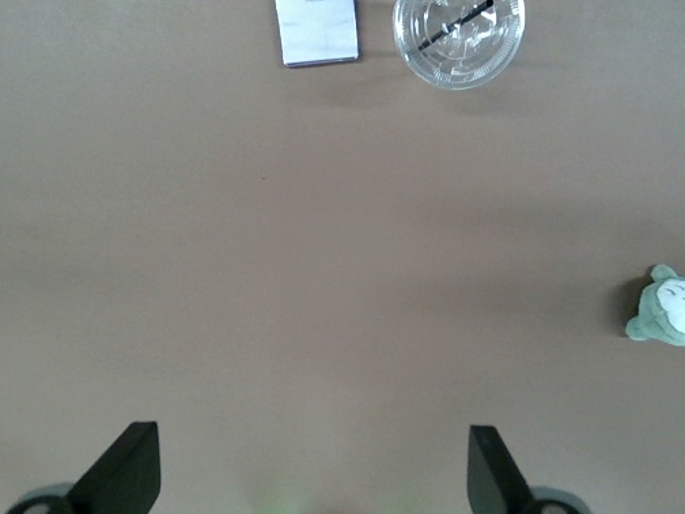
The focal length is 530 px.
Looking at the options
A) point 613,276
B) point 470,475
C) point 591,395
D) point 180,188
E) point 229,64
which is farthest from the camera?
point 591,395

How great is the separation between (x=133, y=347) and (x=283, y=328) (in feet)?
0.591

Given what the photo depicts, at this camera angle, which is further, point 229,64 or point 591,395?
point 591,395

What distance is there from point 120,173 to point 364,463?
0.464 meters

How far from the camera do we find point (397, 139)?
1.821 feet

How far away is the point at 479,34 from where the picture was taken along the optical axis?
1.295 feet

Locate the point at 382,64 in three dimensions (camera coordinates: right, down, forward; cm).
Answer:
(4.1, -19.6, 53.2)

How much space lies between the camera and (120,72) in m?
0.531

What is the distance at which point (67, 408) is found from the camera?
658 millimetres

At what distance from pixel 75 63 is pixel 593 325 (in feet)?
2.113

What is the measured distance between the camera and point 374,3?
514 mm

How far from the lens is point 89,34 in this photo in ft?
1.703

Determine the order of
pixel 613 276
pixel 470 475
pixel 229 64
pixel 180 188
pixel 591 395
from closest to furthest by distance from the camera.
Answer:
1. pixel 470 475
2. pixel 229 64
3. pixel 180 188
4. pixel 613 276
5. pixel 591 395

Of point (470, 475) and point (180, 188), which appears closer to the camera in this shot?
point (470, 475)

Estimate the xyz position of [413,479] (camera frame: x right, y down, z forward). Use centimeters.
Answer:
(9.5, 29.4, 69.8)

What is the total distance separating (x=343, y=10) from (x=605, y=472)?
66.5 cm

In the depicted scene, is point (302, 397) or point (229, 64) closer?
point (229, 64)

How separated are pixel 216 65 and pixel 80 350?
370mm

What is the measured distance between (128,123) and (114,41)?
8.0cm

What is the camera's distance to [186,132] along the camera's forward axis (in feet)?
1.808

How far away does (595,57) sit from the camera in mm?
529

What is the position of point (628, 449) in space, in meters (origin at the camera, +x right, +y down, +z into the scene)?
(0.379, 0.255, 0.688)

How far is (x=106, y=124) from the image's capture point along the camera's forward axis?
0.547 m
